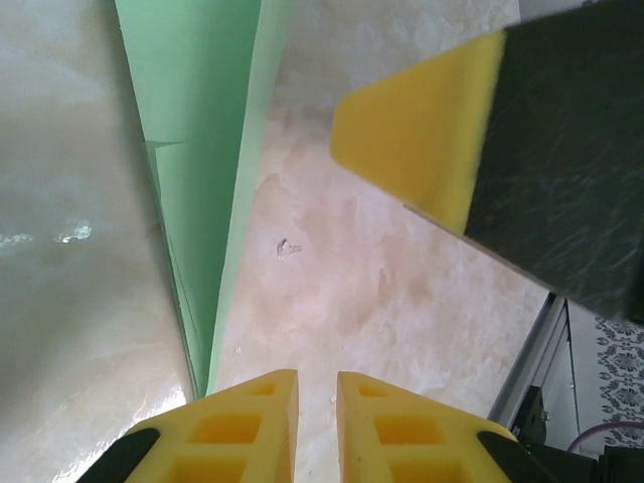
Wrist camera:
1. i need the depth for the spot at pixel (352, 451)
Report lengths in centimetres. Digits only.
6.5
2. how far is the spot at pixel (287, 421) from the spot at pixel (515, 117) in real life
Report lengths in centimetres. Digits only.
6.3
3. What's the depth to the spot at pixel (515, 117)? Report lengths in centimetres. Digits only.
6.1
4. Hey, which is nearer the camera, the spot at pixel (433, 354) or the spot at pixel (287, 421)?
spot at pixel (287, 421)
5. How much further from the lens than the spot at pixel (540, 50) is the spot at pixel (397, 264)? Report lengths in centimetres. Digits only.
17.4
